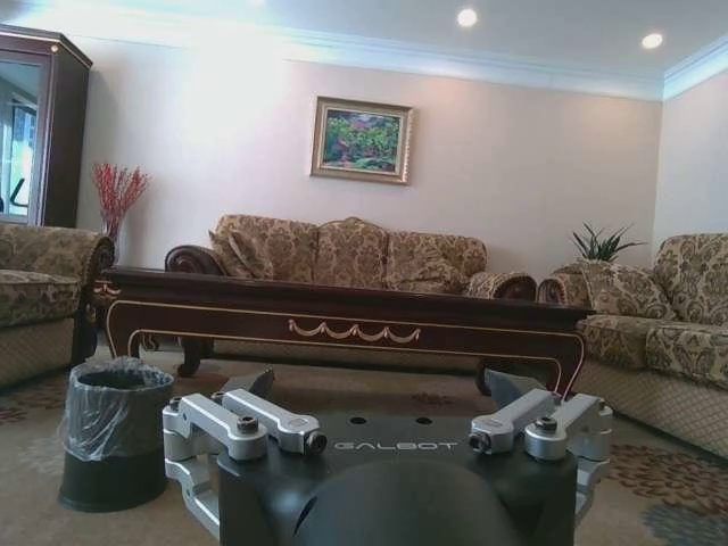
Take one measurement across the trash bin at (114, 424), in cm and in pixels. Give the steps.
Actual size: about 35.3 cm
Edge pixels: (108, 510), (120, 357)
Size in pixels = sqrt((120 - 108)^2 + (510 - 357)^2) = 153 px
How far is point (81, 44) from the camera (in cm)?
341.3
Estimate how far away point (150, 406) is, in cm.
97.5
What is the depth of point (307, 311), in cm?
150.8
